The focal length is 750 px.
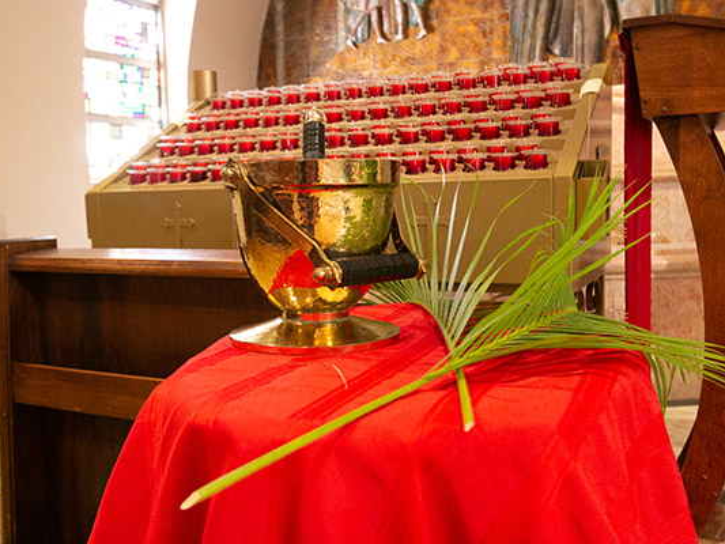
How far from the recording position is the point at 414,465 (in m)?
0.60

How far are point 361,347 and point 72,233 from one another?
5.39 m

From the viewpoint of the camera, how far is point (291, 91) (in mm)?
4810

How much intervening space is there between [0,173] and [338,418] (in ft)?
17.0

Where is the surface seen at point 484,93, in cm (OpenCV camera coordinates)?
(68, -99, 418)

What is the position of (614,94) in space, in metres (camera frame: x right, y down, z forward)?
(1.66, -1.17, 4.97)

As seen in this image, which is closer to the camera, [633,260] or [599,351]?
[599,351]

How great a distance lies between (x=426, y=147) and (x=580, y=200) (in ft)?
3.27

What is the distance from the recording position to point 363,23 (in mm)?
8618

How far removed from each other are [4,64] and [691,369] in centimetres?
538

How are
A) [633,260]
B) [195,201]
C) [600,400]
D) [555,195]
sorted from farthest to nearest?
[195,201]
[555,195]
[633,260]
[600,400]

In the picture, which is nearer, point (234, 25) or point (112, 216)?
point (112, 216)

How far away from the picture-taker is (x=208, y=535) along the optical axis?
647 mm

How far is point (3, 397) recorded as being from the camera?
1.90 m

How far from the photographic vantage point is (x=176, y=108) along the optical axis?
8313mm

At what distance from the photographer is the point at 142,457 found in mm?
745

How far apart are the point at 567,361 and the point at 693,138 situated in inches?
44.1

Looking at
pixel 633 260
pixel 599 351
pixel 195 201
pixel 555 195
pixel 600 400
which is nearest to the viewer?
pixel 600 400

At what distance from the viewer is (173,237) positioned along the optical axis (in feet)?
13.0

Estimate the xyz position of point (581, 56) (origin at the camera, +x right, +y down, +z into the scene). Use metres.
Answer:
(2.13, -2.10, 7.35)

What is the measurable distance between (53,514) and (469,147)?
7.95ft

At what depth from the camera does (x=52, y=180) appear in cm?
557

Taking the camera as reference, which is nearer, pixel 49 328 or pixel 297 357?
pixel 297 357
